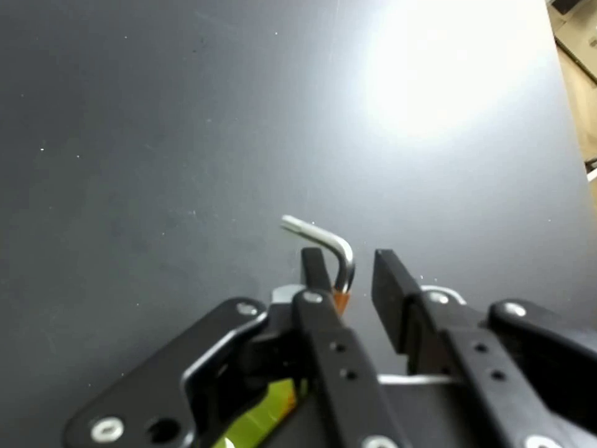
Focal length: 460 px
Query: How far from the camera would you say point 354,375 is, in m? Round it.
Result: 0.09 m.
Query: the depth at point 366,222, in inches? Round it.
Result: 14 in.
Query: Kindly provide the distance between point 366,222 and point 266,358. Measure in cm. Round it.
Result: 25 cm.
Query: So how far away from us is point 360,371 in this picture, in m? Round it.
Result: 0.09 m.
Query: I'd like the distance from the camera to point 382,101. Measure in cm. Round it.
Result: 42 cm.
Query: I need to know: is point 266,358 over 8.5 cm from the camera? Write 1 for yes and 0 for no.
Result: 1
